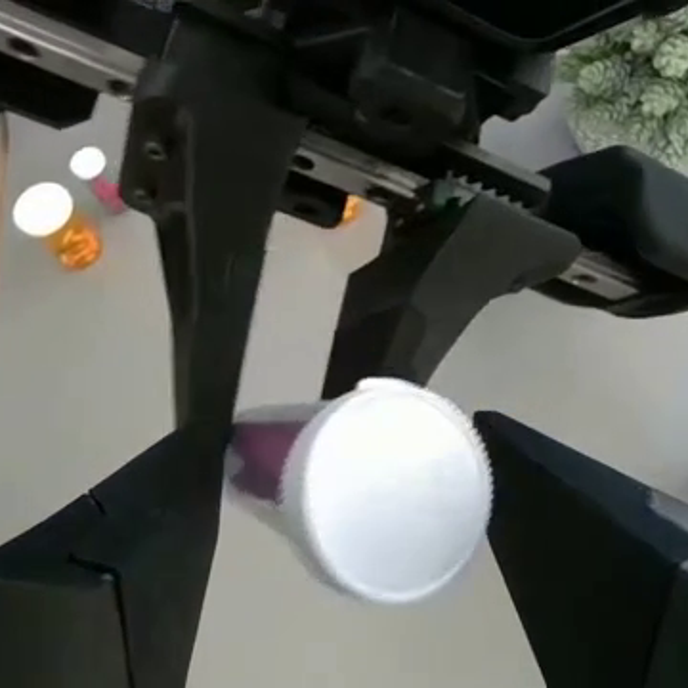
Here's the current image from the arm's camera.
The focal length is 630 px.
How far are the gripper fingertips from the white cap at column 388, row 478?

3 centimetres

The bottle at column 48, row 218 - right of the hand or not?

no

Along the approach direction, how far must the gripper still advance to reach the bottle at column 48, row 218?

38 centimetres

